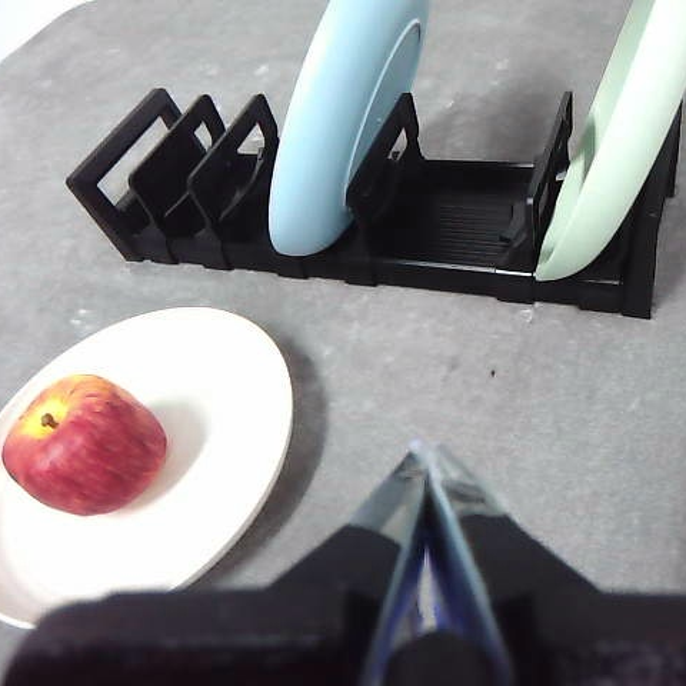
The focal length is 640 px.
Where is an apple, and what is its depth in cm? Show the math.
Pixel: (85, 443)
Edge pixels: (32, 402), (138, 496)
Size in pixels = √((138 - 32)² + (496 - 402)²) = 142 px
True size ≈ 7.4 cm
Distance from the camera = focal length · true size / size in pixels = 640 · 7.4 / 142 = 33.4 cm
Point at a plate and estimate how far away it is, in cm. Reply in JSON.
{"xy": [203, 386], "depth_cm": 41.1}
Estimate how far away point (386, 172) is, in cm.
46.9
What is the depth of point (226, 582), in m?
0.33
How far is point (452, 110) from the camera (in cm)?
55.1
